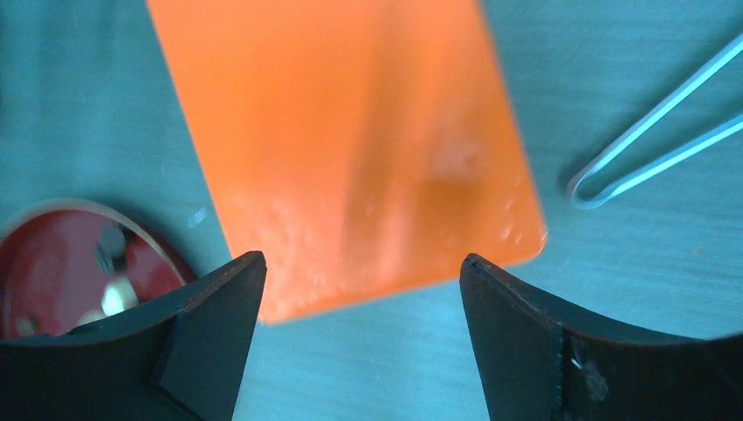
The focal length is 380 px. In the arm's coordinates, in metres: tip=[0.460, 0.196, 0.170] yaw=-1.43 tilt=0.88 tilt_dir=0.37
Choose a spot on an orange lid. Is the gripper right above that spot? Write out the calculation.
Orange lid: pixel (342, 92)
Spot straight below the gripper: (397, 242)
Offset right in the image ≈ -0.033 m
Offset up in the image ≈ 0.090 m
Image right, in the arm's axes = (cos(yaw), sin(yaw)) = (cos(-1.43), sin(-1.43)) = (0.140, -0.990)
Image up, in the arm's axes = (-sin(yaw), cos(yaw)) = (0.990, 0.140)
Move = offset right × image right + offset up × image up = -0.033 × (0.140, -0.990) + 0.090 × (0.990, 0.140) = (0.084, 0.045) m
New position = tip + move = (0.460, 0.196) + (0.084, 0.045) = (0.544, 0.241) m
Distance to move = √(0.084² + 0.045²) = 0.095 m
Lined up (within 0.02 m)? 0.095 ≥ 0.02, so no
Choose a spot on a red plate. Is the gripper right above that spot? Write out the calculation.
Red plate: pixel (55, 280)
Spot straight below the gripper: (397, 242)
Offset right in the image ≈ -0.380 m
Offset up in the image ≈ -0.055 m
Image right, in the arm's axes = (cos(yaw), sin(yaw)) = (cos(-1.43), sin(-1.43)) = (0.140, -0.990)
Image up, in the arm's axes = (-sin(yaw), cos(yaw)) = (0.990, 0.140)
Move = offset right × image right + offset up × image up = -0.380 × (0.140, -0.990) + (-0.055) × (0.990, 0.140) = (-0.108, 0.368) m
New position = tip + move = (0.460, 0.196) + (-0.108, 0.368) = (0.352, 0.564) m
Distance to move = √((-0.108)² + 0.368²) = 0.384 m
Lined up (within 0.02 m)? 0.384 ≥ 0.02, so no
